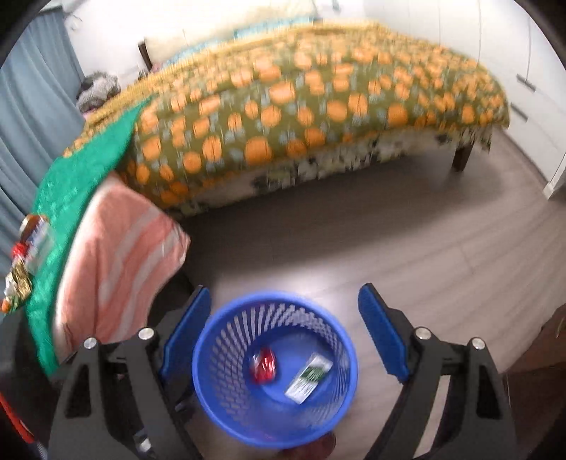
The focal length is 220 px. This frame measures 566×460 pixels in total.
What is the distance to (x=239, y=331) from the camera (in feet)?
1.27

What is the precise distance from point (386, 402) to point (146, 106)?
977 mm

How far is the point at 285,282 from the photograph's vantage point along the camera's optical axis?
1.977 feet

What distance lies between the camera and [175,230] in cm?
47.5

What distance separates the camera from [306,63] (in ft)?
1.20

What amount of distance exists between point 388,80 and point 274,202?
54.3cm

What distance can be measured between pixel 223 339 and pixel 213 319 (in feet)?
0.19

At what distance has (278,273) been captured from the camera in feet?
2.04

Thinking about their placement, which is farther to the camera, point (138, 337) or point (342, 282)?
point (342, 282)

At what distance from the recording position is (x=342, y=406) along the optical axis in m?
0.22

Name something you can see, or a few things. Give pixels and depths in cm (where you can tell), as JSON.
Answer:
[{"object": "orange-dotted cover", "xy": [301, 106], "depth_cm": 35.6}, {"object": "green-covered table", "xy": [71, 184]}, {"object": "pink striped towel", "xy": [117, 262], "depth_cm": 26.7}, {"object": "crushed red can", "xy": [264, 364], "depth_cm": 44.6}]

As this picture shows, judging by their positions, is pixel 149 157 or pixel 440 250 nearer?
pixel 149 157

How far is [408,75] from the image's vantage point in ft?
1.12

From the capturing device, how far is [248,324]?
1.288ft

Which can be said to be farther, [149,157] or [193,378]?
[149,157]

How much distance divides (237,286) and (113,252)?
40.9 cm

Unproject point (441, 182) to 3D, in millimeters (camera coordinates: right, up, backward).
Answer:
(619, 202, -670)

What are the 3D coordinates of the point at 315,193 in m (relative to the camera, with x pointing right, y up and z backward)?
(0.113, 0.140, -0.752)
